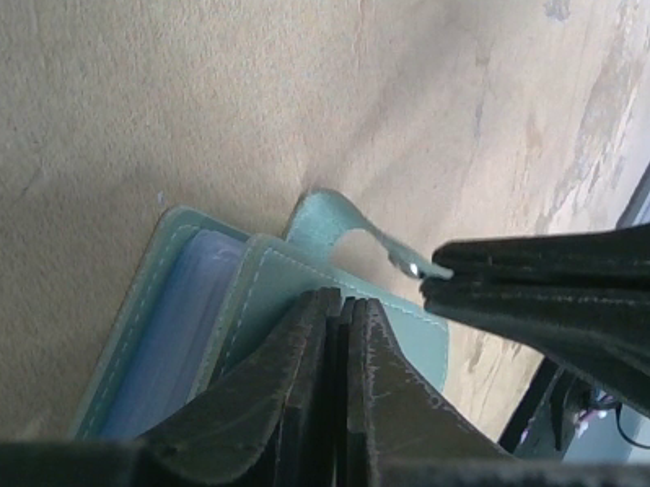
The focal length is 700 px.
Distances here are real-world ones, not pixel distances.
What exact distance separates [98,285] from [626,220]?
1.703 ft

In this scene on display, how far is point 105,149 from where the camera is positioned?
0.13m

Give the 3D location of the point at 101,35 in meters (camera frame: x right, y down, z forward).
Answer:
(-0.038, -0.035, 0.119)

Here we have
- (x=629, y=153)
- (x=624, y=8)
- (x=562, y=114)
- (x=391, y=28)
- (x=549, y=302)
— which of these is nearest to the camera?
(x=549, y=302)

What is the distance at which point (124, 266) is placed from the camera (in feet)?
0.46

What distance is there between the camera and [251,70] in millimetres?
151

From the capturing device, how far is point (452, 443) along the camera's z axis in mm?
75

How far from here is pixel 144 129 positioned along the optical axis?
5.23 inches

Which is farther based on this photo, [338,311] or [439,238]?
[439,238]

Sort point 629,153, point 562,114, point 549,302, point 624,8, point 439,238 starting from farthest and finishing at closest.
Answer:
1. point 629,153
2. point 624,8
3. point 562,114
4. point 439,238
5. point 549,302

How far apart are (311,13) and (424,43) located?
5.8cm

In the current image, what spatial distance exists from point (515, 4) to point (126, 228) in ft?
0.60

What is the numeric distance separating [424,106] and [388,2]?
0.04 meters

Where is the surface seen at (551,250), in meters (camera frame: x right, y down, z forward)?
(0.048, 0.001, 0.148)

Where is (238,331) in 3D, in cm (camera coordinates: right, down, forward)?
(-1.5, 1.6, 13.2)

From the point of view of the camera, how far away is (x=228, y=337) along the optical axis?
0.423 ft

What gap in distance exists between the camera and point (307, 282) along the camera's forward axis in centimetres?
14.9

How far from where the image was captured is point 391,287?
0.24 metres

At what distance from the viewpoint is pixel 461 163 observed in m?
0.26

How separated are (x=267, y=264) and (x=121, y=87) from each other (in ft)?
0.14

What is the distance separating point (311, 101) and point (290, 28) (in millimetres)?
20

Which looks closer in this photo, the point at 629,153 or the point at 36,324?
the point at 36,324

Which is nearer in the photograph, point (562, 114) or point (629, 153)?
point (562, 114)
